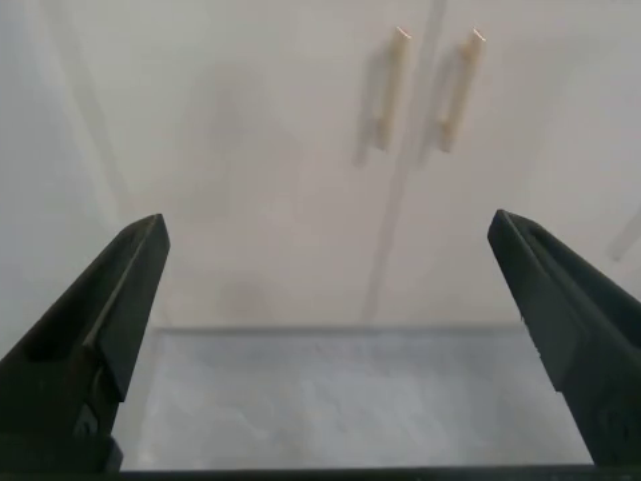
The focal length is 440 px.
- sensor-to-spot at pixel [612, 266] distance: 80.7 cm
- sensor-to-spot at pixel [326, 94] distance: 52.2 cm
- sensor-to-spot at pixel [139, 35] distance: 46.0 cm
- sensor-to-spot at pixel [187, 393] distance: 87.7 cm
